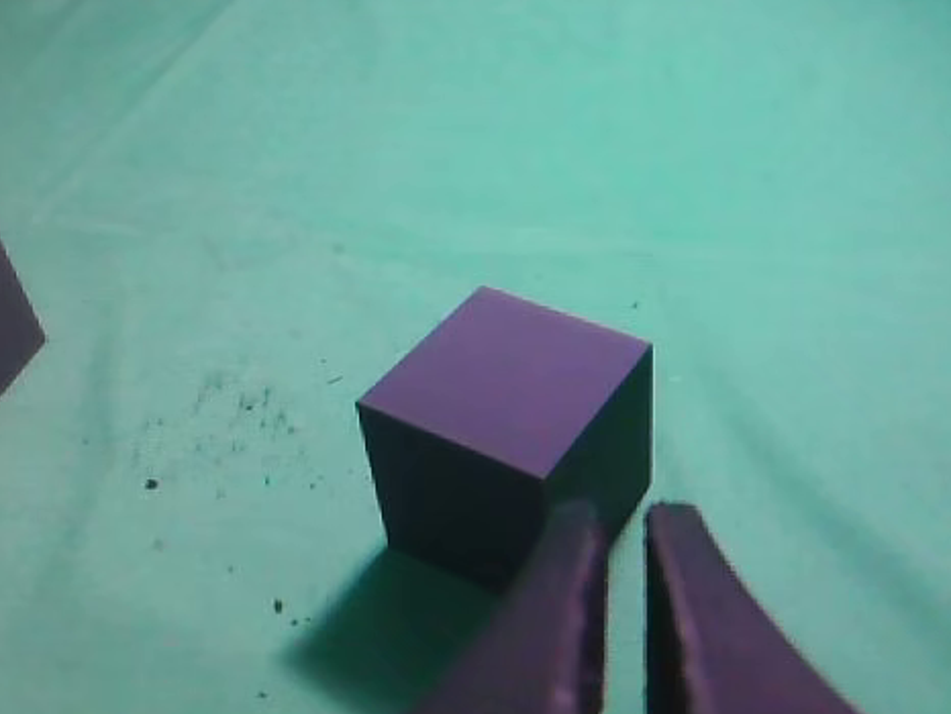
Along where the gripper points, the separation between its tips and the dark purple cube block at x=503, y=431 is 105 millimetres.
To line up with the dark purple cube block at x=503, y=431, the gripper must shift left.
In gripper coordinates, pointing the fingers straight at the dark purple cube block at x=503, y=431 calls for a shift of 25 millimetres left and 59 millimetres down.
